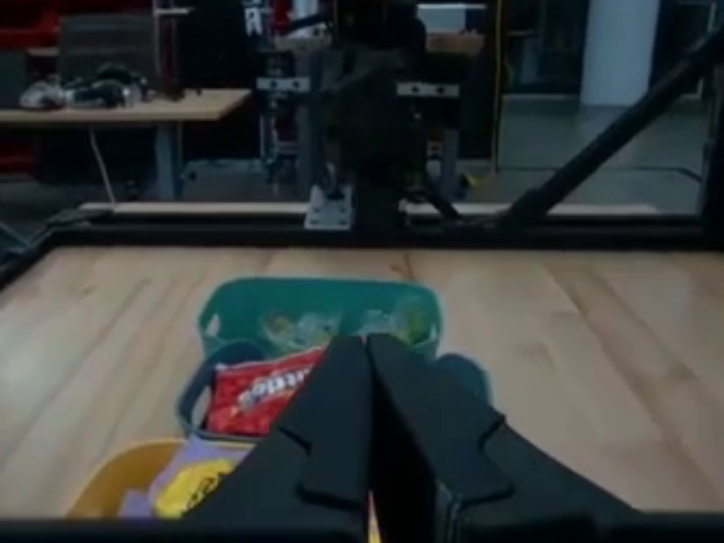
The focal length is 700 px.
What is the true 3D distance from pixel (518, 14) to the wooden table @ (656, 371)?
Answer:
4.3 m
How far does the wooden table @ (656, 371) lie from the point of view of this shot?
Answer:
0.5 m
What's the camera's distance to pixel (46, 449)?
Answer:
0.4 m
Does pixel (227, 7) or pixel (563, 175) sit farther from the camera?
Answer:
pixel (227, 7)
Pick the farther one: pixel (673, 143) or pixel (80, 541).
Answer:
pixel (673, 143)
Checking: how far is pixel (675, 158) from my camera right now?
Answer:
4.1 m
